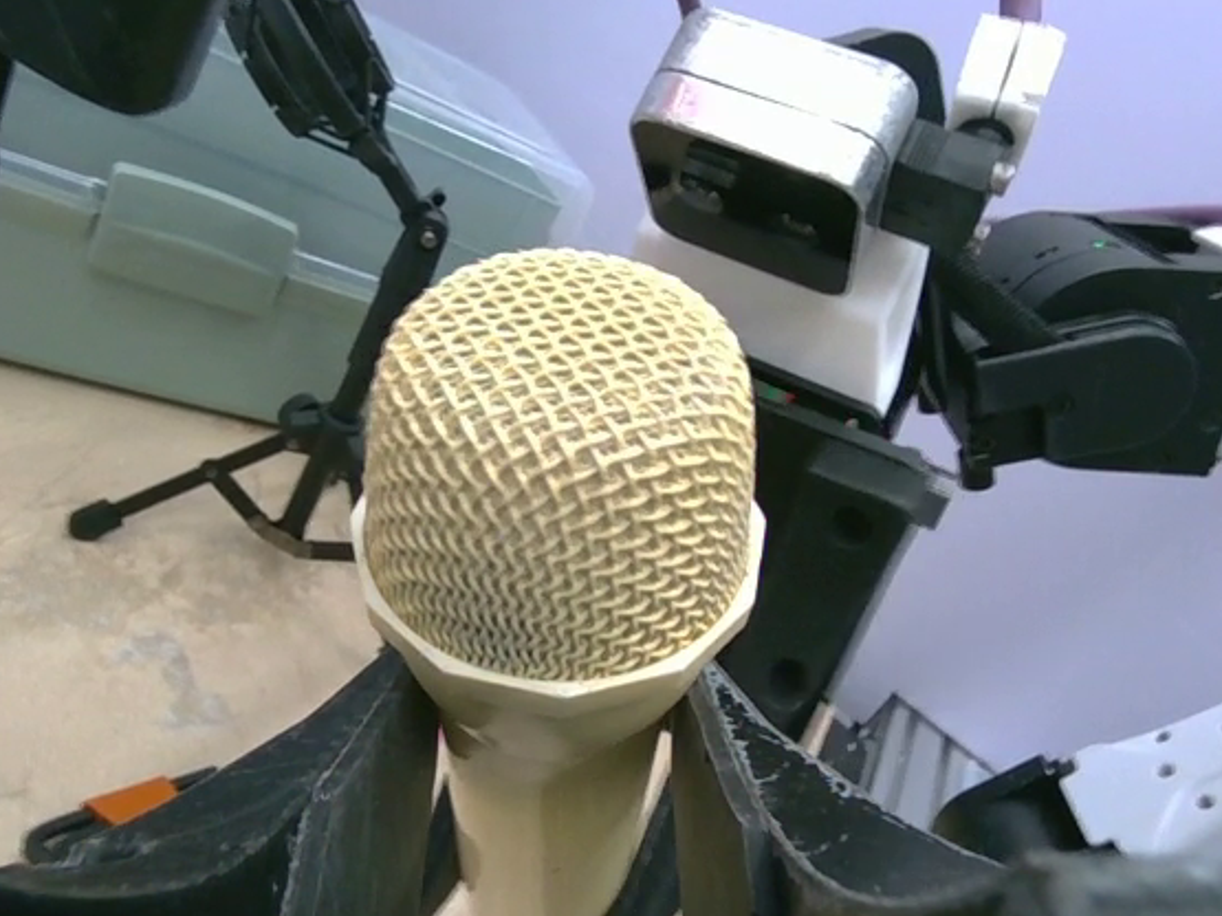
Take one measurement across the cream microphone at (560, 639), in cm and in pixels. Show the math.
Actual size: about 3.9 cm
Endpoints: (402, 652), (742, 625)
Size in pixels = sqrt((742 - 402)^2 + (652 - 625)^2) = 341 px
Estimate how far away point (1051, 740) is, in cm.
67.3
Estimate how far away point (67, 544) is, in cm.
42.9
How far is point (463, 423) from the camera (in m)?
0.092
